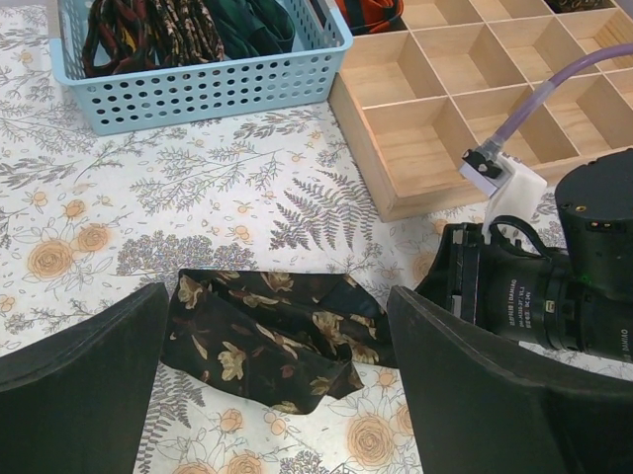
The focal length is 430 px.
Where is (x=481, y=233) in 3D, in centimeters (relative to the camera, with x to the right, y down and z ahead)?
(10.9, -0.2, 29.2)

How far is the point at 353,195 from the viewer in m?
0.464

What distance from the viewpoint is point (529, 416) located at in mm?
68

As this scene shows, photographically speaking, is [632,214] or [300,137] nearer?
[632,214]

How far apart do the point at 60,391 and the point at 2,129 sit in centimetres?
47.5

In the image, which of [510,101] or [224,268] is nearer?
[224,268]

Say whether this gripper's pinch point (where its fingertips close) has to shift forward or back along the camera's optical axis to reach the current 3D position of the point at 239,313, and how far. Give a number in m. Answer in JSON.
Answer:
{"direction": "forward", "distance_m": 0.175}

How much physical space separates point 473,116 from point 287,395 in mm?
402

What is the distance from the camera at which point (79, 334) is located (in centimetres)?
9.4

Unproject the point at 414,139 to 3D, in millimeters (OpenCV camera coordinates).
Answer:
(115, -114, 510)

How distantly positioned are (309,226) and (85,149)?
25.1cm

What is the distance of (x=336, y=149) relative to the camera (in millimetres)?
488

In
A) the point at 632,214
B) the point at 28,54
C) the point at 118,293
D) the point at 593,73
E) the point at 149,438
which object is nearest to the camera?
the point at 632,214

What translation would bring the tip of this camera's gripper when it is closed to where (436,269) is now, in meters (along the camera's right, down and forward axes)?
(0.102, 0.004, 0.176)

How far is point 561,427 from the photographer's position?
61 mm

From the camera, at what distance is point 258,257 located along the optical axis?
0.411m

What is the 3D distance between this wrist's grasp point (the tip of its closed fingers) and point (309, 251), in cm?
27.5

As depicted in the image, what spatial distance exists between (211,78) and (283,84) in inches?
3.24

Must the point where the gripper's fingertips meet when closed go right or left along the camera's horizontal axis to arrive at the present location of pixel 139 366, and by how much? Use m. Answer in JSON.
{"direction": "left", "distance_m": 0.038}

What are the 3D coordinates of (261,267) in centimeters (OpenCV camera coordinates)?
(-5.3, 2.9, 40.7)

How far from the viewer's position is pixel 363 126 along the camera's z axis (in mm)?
446

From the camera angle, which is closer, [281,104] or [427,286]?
[427,286]

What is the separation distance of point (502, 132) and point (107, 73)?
0.402 metres

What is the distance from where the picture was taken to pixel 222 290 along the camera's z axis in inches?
14.36

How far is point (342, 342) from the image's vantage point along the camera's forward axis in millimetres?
363

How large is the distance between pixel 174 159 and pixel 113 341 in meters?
0.378

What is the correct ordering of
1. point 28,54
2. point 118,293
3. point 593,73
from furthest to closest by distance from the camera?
point 593,73 → point 28,54 → point 118,293
